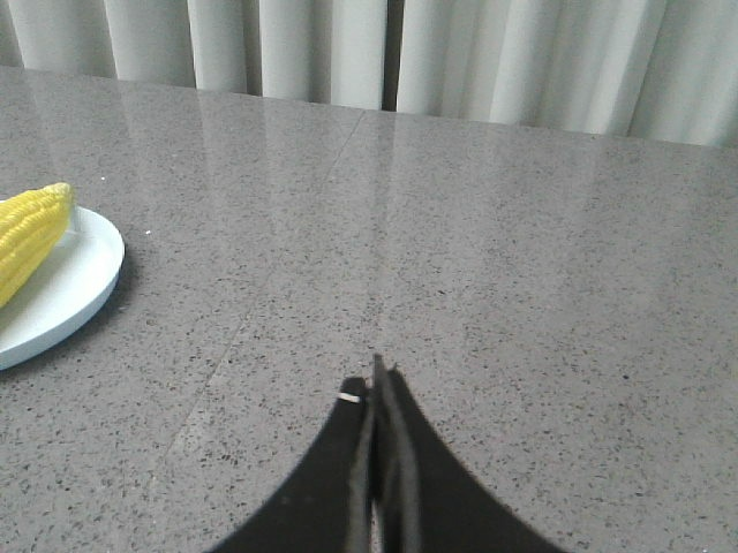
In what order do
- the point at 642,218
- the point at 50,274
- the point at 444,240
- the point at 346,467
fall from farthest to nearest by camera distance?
the point at 642,218 → the point at 444,240 → the point at 50,274 → the point at 346,467

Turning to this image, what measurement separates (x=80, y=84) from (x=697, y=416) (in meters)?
0.75

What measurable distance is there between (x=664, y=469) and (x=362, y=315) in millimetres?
189

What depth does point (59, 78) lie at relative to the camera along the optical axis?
0.74 metres

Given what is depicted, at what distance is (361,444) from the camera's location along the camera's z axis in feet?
0.28

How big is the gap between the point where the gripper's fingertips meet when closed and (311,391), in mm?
208

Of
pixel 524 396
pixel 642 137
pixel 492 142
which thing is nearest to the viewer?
pixel 524 396

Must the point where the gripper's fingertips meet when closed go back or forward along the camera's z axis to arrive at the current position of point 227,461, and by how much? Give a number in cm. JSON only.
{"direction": "forward", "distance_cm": 16.2}

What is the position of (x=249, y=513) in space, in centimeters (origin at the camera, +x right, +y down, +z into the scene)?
(-5.2, 11.2, 25.7)

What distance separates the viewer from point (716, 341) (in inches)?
14.60

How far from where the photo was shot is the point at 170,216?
18.48 inches

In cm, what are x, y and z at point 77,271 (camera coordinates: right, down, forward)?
(-19.8, 0.6, 39.4)

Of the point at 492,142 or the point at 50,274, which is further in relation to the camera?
the point at 492,142

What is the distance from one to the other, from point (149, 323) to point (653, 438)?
0.30 m

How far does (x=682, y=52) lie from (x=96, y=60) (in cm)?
72.4

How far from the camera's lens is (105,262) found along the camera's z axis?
15.40 inches

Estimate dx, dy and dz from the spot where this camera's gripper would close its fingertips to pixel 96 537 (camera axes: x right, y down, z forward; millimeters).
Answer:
(-118, 85, 128)

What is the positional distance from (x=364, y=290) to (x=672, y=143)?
1.552 feet

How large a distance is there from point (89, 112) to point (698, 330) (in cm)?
63.7

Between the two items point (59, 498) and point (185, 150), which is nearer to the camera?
point (59, 498)

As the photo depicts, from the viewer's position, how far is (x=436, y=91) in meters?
0.71

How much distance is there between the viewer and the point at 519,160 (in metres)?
0.60

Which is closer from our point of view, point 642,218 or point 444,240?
point 444,240

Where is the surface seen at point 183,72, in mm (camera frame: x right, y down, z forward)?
(-240, -254, 758)

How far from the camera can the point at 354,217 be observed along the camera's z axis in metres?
0.48

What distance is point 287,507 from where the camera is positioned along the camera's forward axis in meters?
0.07

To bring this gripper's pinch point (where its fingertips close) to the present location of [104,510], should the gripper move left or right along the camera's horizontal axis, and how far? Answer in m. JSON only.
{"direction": "left", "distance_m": 0.119}
